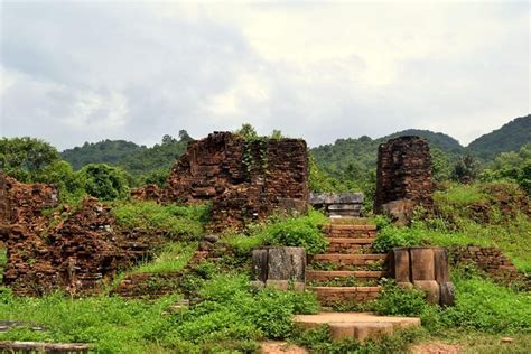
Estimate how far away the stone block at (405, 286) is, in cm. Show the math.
Edges: (397, 284), (413, 285)
True span: about 25.2 cm
Span in the image = sqrt((413 - 397)^2 + (285 - 284)^2) = 16 px
Focal length: about 610 px
Depth = focal length * true span / span in the image = 610 * 25.2 / 16 = 960.8 cm
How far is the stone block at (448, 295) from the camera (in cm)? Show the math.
Edges: (447, 281), (447, 306)
True span: about 36.0 cm
Span in the image = 306 - 281 = 25 px
Depth = focal length * true span / span in the image = 610 * 36.0 / 25 = 878.4 cm
